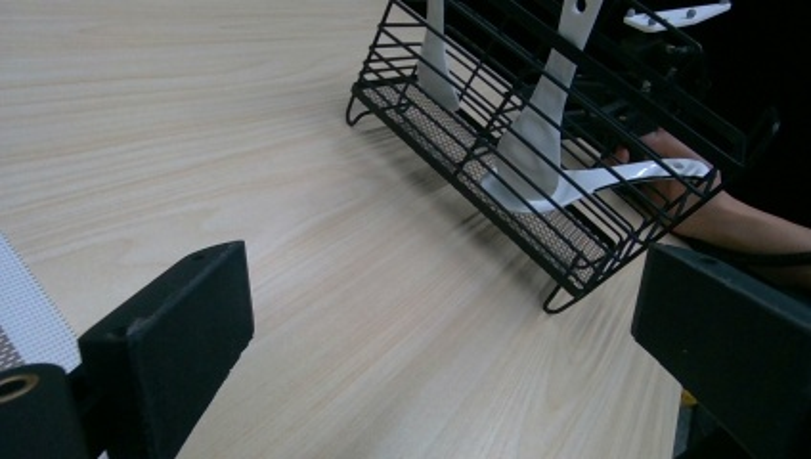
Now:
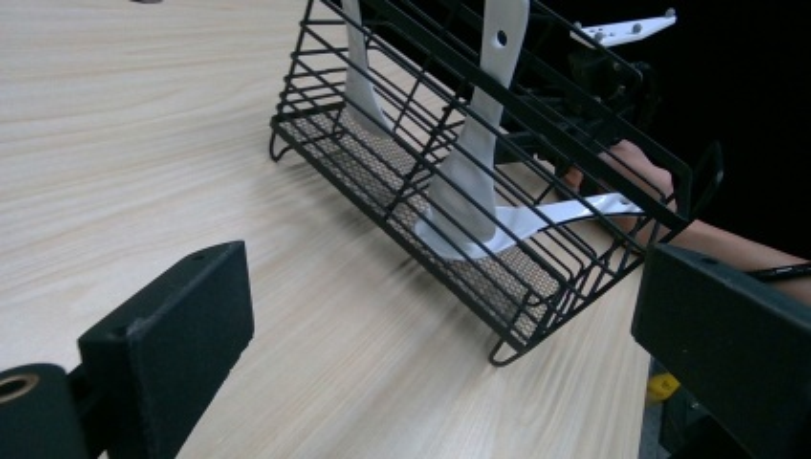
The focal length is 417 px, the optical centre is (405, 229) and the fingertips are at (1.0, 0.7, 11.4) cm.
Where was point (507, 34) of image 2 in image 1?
[586, 1]
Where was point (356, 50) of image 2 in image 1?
[435, 17]
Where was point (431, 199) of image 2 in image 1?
[501, 155]
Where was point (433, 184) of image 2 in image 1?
[504, 141]
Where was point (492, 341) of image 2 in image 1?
[546, 292]
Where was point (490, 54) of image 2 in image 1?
[569, 19]
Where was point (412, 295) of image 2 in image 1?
[473, 247]
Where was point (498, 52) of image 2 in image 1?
[576, 18]
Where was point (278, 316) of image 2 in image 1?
[357, 254]
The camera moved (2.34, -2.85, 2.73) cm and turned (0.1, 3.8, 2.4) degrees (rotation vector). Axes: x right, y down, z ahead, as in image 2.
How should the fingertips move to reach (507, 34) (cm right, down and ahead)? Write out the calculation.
Same point in image 1: (586, 1)
Lens distortion: small
With the camera's turn undone = (586, 1) rotated by (-0.1, -3.8, -2.4) degrees = (545, 1)
Disparity in x = 545 - 507 = 38 px
Pixels from centre = 545 - 405 = 140 px
Depth = (focal length × move right - pixels from centre × move ahead) / disparity = (417 × 2.34 - 140 × 2.73) / 38 = (975.78 - 382.2) / 38 = 593.58 / 38 = 15.6 cm
Right of the camera = (x - centre x) × depth / focal length = (507 - 405) × 15.6 / 417 = 3.8 cm
Down from the camera = (y - centre y) × depth / focal length = (34 - 229) × 15.6 / 417 = -7.3 cm
Offset = (right, down, depth) - fingertips = (3.8, -7.3, 15.6) - (1.0, 0.7, 11.4) = (2.8, -8.0, 4.2) cm
Between the fingers? no
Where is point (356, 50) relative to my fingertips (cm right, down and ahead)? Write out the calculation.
Same point in image 1: (435, 17)
Lens distortion: small
With the camera's turn undone = (435, 17) rotated by (-0.1, -3.8, -2.4) degrees = (398, 18)
Disparity in x = 398 - 356 = 42 px
Pixels from centre = 398 - 405 = -7 px
Depth = (focal length × move right - pixels from centre × move ahead) / disparity = (417 × 2.34 - (-7) × 2.73) / 42 = (975.78 - (-19.11)) / 42 = 994.89 / 42 = 23.7 cm
Right of the camera = (x - centre x) × depth / focal length = (356 - 405) × 23.7 / 417 = -2.8 cm
Down from the camera = (y - centre y) × depth / focal length = (50 - 229) × 23.7 / 417 = -10.2 cm
Offset = (right, down, depth) - fingertips = (-2.8, -10.2, 23.7) - (1.0, 0.7, 11.4) = (-3.8, -10.9, 12.3) cm
Between the fingers? no
